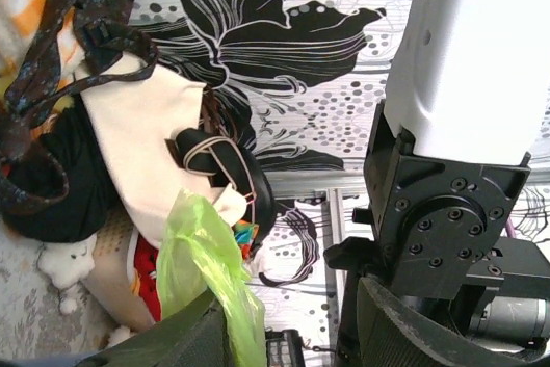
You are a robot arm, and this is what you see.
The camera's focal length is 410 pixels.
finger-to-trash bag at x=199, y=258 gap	38 mm
